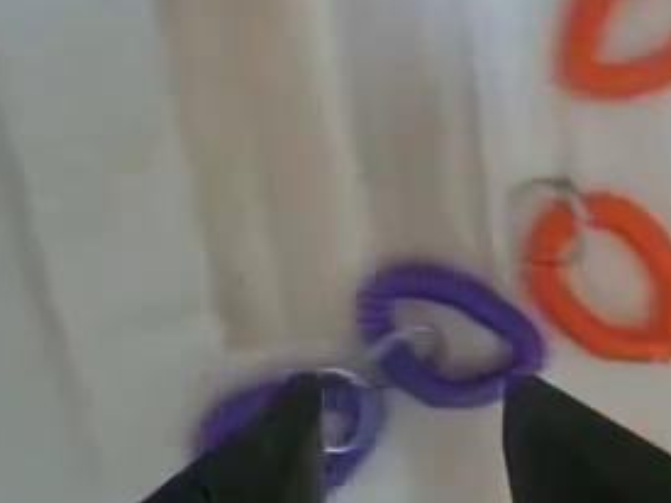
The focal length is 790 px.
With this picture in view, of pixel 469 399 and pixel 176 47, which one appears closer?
pixel 176 47

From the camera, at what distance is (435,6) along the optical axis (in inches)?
8.05

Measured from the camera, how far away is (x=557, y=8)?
0.208 meters

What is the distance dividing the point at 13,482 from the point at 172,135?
0.107 meters

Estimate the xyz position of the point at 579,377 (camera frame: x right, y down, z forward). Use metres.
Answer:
(0.072, 0.037, 0.234)

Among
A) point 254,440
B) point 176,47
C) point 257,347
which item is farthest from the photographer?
point 257,347

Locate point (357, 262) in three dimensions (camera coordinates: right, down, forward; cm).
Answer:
(0.6, 0.3, 21.8)

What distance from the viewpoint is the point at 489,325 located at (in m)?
0.222

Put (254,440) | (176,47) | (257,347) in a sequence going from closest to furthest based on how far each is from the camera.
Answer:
(254,440)
(176,47)
(257,347)

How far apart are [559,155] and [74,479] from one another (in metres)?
0.163

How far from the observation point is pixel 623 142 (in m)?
0.219

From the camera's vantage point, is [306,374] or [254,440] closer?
[254,440]

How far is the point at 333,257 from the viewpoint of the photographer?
21.7 centimetres

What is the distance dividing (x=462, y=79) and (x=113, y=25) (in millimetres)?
90

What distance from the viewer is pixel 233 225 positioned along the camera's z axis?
21.1 centimetres

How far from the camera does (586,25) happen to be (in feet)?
0.682

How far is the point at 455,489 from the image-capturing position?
23.8cm

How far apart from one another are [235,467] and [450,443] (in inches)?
6.62

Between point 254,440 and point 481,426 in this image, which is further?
point 481,426

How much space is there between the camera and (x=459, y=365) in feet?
0.745

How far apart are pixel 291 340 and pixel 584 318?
0.083m

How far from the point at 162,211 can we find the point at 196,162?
0.052ft

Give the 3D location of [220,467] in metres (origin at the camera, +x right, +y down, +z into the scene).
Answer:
(-0.011, 0.021, 0.076)
